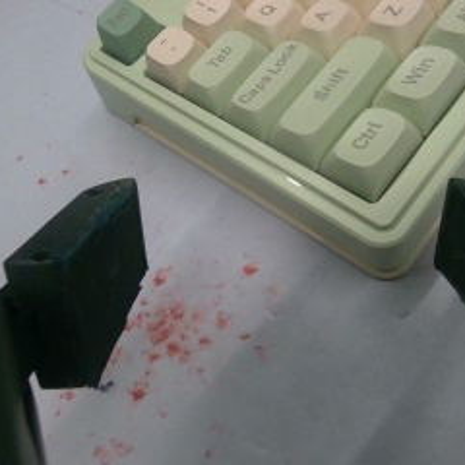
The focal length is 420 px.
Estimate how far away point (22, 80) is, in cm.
22.2
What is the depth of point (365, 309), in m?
0.12
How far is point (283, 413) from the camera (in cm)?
11.2
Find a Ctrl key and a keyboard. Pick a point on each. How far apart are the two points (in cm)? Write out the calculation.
Ctrl key: pixel (371, 154), depth ≈ 10.4 cm
Keyboard: pixel (340, 101), depth ≈ 11.3 cm
Gap across the image ≈ 1.7 cm
Depth gap = 11.3 - 10.4 = 0.9 cm
Total distance = √(gap across the image² + depth gap²) = √(1.7² + 0.9²) = 1.9 cm
